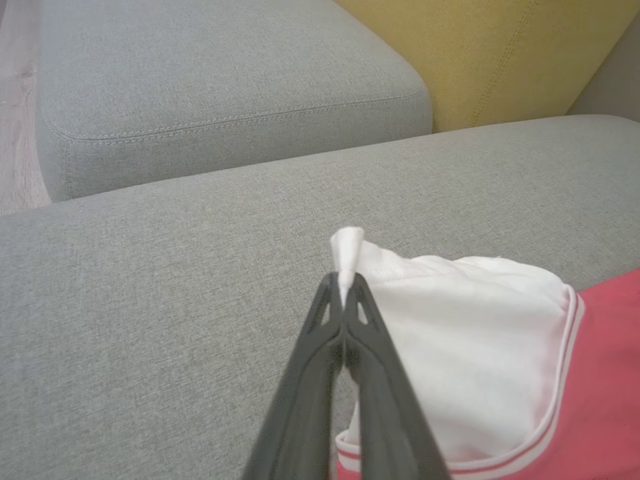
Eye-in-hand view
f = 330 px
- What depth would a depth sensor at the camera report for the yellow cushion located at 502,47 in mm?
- Close to 466 mm.
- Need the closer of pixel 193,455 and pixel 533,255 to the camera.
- Pixel 193,455 is nearer the lens.
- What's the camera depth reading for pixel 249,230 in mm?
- About 238 mm from the camera.
